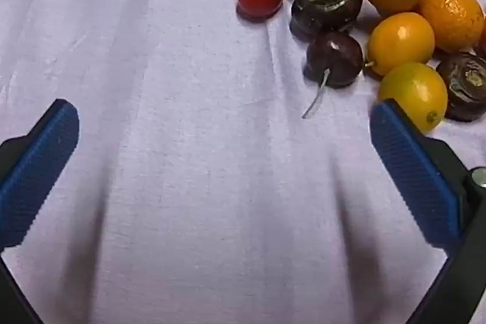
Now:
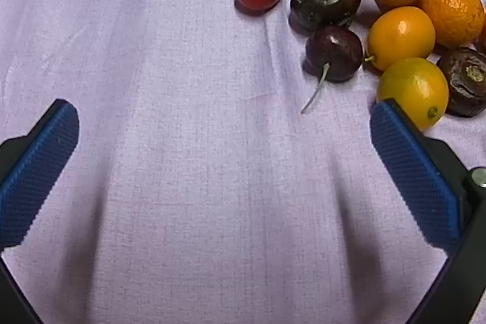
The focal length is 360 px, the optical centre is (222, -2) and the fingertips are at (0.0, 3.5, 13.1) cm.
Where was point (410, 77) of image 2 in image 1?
[410, 81]
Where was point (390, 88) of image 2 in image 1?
[390, 91]
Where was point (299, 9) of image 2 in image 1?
[300, 15]
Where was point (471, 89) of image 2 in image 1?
[470, 93]
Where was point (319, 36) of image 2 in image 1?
[320, 42]
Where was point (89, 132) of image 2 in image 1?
[91, 135]
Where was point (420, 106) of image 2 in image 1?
[420, 109]
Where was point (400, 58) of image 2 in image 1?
[400, 63]
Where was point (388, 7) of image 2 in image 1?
[388, 13]
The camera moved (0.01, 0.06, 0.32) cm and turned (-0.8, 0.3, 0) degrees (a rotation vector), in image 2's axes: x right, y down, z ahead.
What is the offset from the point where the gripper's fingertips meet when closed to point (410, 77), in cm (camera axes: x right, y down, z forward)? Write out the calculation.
Same point in image 1: (410, 81)
Lens distortion: too large to triangulate
Depth by eye: about 14.6 cm
Right of the camera: about 8.7 cm
Down from the camera: about 3.6 cm
From the fingertips = (right, down, depth) - fingertips = (8.7, 3.6, 14.6) - (0.0, 3.5, 13.1) = (8.7, 0.1, 1.5) cm
Between the fingers? no
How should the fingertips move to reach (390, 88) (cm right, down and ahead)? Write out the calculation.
Same point in image 1: (390, 91)
Lens distortion: too large to triangulate
Depth by eye: about 14.9 cm
Right of the camera: about 7.8 cm
Down from the camera: about 4.1 cm
From the fingertips = (right, down, depth) - fingertips = (7.8, 4.1, 14.9) - (0.0, 3.5, 13.1) = (7.8, 0.6, 1.8) cm
Between the fingers? no
